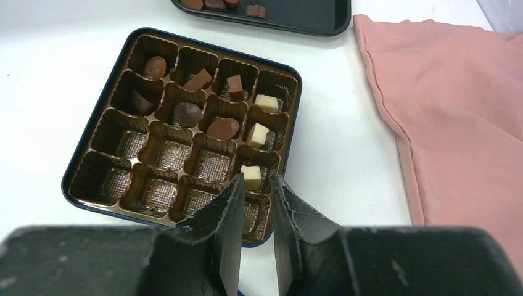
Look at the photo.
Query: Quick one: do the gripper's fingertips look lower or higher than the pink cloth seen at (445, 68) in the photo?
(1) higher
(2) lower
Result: 2
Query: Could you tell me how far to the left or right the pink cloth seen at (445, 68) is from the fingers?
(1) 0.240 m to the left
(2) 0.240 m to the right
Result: 2
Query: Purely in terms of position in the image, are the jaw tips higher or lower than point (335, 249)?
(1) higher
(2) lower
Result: 1
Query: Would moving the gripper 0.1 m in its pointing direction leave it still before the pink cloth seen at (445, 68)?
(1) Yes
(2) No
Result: 1
